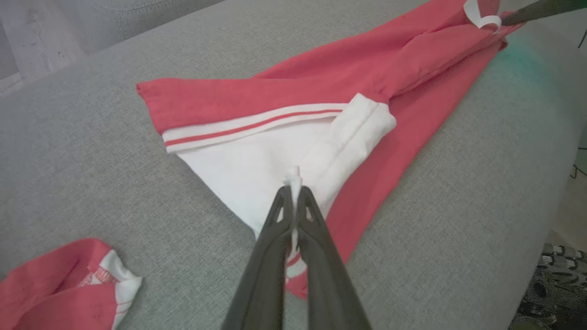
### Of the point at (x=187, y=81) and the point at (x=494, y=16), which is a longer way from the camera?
the point at (x=494, y=16)

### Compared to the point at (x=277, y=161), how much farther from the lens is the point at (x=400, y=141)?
approx. 0.042 metres

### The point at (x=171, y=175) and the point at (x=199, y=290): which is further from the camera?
the point at (x=171, y=175)

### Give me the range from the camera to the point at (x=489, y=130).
approx. 0.224 metres

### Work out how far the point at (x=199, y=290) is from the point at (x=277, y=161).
approx. 0.095 metres

